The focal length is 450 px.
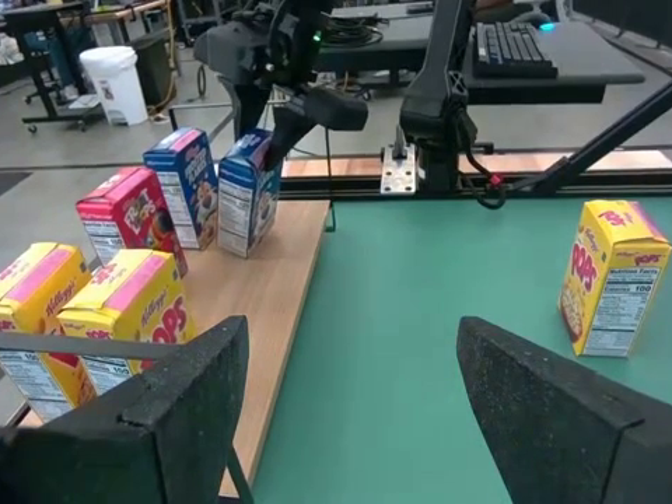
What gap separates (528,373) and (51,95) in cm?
496.7

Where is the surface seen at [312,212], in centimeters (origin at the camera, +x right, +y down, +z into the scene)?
(-3.1, -5.2, 58.9)

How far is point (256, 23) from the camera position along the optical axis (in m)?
0.391

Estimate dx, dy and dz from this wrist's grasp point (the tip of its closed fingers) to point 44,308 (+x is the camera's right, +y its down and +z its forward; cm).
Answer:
(-19.6, 1.7, 17.6)

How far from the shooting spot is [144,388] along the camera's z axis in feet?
0.222

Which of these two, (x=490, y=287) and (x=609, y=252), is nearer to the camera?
(x=609, y=252)

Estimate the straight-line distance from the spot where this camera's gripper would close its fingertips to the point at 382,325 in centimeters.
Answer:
36.1

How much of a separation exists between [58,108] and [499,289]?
441.7cm

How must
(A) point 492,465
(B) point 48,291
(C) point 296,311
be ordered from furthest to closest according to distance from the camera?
(C) point 296,311 > (A) point 492,465 > (B) point 48,291

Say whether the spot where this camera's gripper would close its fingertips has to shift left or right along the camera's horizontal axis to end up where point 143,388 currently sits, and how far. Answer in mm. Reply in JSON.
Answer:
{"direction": "left", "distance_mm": 34}

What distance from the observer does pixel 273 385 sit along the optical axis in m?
0.359

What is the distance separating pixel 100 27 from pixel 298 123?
4482mm

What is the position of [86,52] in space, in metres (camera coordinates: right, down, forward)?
(-1.982, -1.582, 3.484)

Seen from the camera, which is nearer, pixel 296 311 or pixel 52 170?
pixel 296 311

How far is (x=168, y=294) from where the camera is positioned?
1.003ft

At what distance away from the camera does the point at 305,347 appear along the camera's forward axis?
445 mm

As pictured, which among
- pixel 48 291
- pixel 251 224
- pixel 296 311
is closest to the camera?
pixel 48 291

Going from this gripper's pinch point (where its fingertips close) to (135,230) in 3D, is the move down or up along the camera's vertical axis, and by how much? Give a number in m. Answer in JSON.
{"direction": "up", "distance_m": 0.040}

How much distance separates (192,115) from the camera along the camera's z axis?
372.6cm

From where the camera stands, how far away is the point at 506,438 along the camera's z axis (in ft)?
0.281

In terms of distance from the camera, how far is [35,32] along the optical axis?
3.609m

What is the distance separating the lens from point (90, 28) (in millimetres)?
3761

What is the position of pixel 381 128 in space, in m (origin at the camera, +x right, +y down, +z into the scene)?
(0.317, -0.875, 3.231)

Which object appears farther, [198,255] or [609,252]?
[198,255]

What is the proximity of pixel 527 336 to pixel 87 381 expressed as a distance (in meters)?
0.382

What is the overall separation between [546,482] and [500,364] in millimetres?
21

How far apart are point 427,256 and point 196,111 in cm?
371.7
